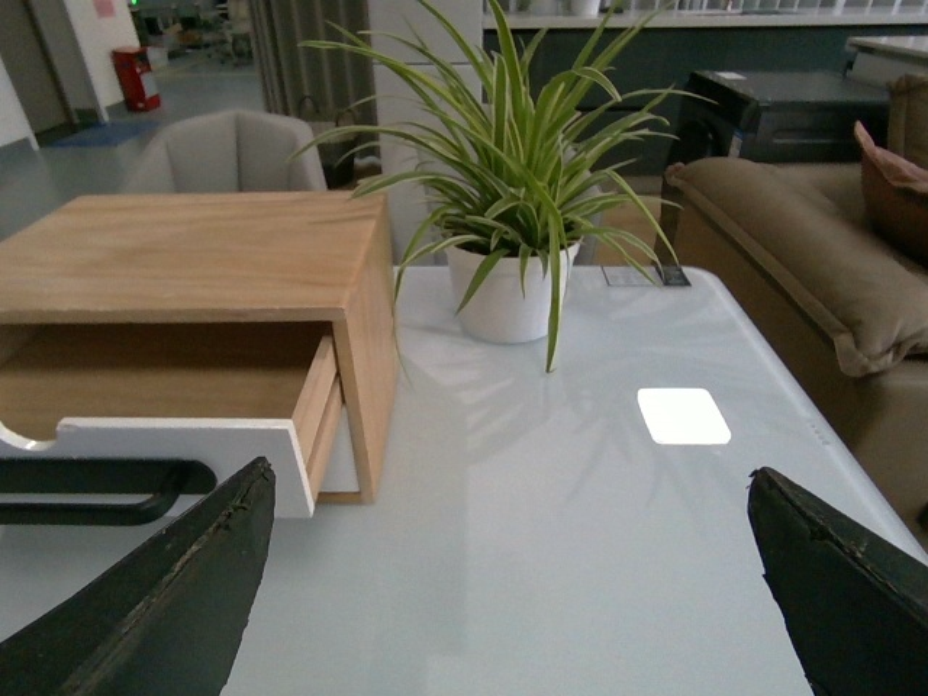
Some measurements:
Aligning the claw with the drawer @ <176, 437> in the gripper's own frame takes 18 centimetres to the left and 14 centimetres down.
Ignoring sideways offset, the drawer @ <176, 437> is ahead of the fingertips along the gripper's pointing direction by 19 centimetres.
